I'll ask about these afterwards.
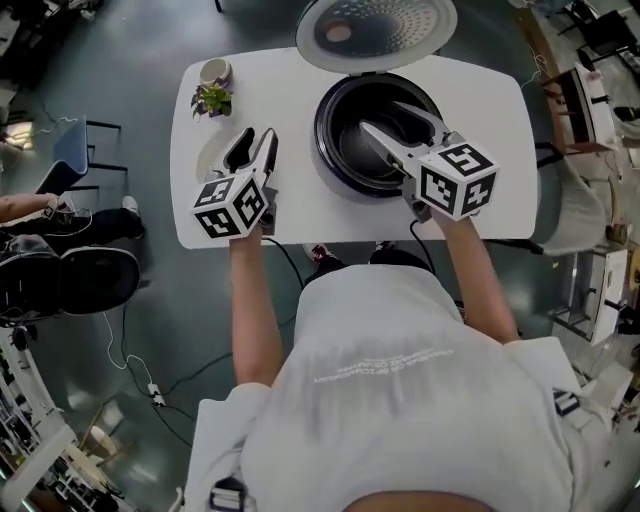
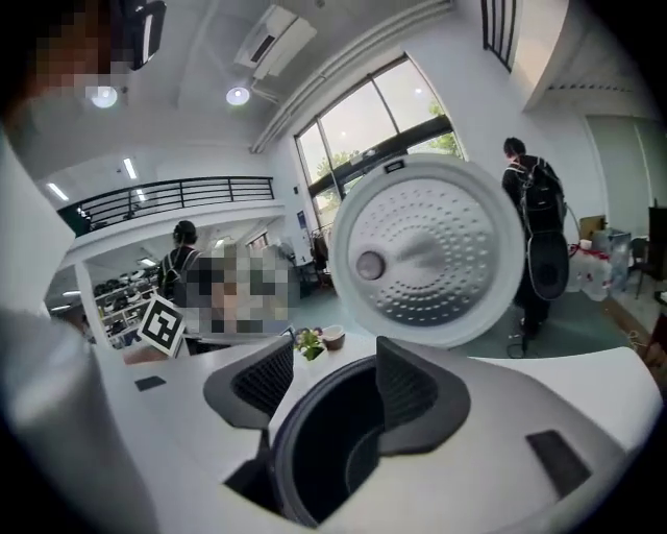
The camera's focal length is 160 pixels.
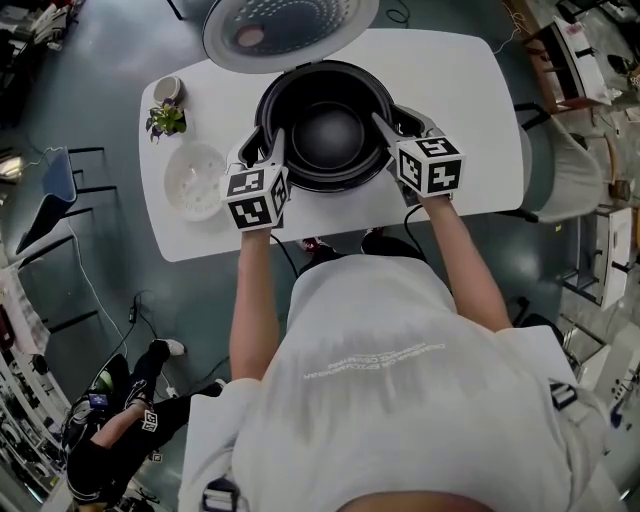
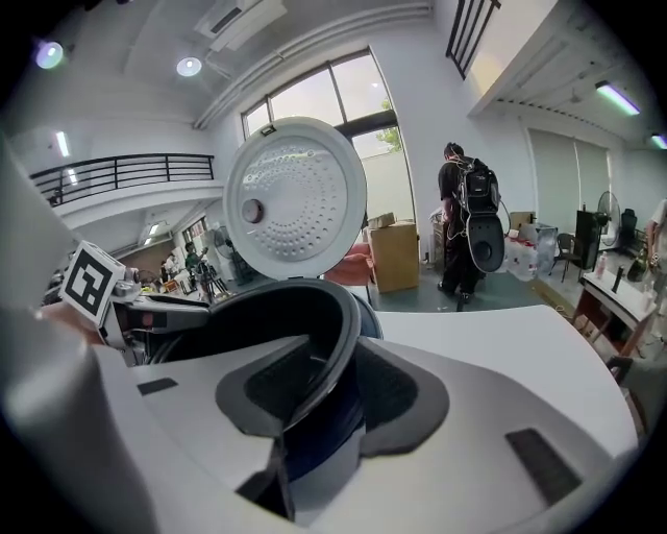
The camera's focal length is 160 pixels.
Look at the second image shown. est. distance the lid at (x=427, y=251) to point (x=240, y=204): 4.31 metres
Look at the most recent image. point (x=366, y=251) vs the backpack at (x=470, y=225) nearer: the backpack at (x=470, y=225)
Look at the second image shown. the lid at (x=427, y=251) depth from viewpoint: 0.19 metres
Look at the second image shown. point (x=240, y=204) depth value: 3.45 metres
